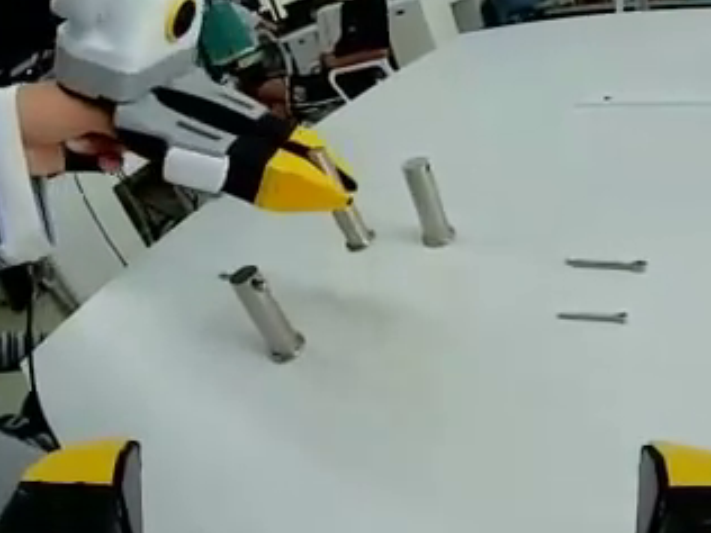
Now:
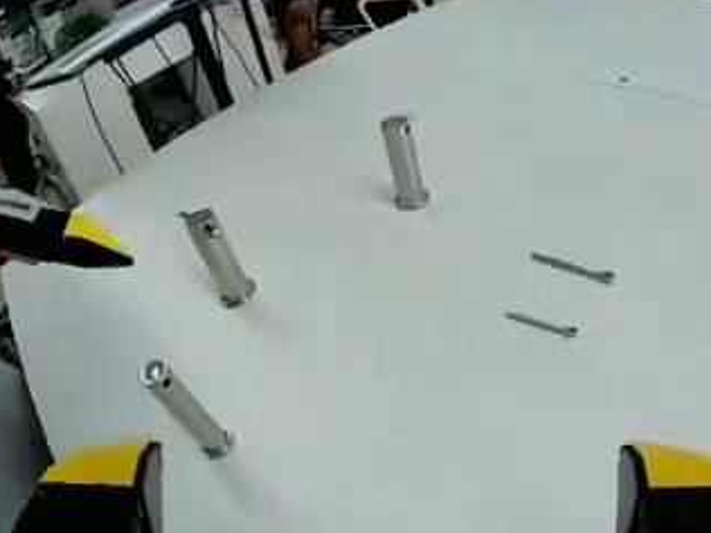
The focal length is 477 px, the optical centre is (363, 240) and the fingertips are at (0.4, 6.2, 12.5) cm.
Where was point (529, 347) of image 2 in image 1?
[580, 346]
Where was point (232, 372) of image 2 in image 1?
[297, 421]
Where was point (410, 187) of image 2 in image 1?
[437, 225]
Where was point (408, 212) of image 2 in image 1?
[438, 249]
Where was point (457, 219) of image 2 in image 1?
[487, 246]
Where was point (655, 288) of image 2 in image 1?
[685, 269]
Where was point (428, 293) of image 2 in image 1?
[477, 315]
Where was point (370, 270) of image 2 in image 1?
[415, 305]
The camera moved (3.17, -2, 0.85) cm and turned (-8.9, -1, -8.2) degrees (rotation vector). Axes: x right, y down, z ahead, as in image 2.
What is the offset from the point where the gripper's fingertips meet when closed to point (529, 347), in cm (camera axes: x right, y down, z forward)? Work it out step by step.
In image 1: (580, 346)
Lens distortion: too large to triangulate
Estimated depth ≈ 22.2 cm
Right of the camera ≈ 8.2 cm
Down from the camera ≈ 5.3 cm
From the fingertips = (right, down, depth) - fingertips = (8.2, 5.3, 22.2) - (0.4, 6.2, 12.5) = (7.8, -0.9, 9.7) cm
If I closed now, would that point be between the fingertips? no
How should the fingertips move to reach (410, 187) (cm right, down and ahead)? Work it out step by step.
In image 1: (437, 225)
Lens distortion: small
Without the rotation = (437, 225) rotated by (8.9, 1, 8.2) degrees = (454, 162)
Disparity in x = 454 - 410 = 44 px
Pixels from centre = 454 - 363 = 91 px
Depth = (focal length × move right - pixels from centre × move ahead) / disparity = (477 × 3.17 - 91 × 0.85) / 44 = (1512.09 - 77.35) / 44 = 1434.74 / 44 = 32.6 cm
Right of the camera = (x - centre x) × depth / focal length = (410 - 363) × 32.6 / 477 = 3.2 cm
Down from the camera = (y - centre y) × depth / focal length = (187 - 240) × 32.6 / 477 = -3.6 cm
From the fingertips = (right, down, depth) - fingertips = (3.2, -3.6, 32.6) - (0.4, 6.2, 12.5) = (2.8, -9.8, 20.1) cm
If I closed now, would that point be between the fingertips? no
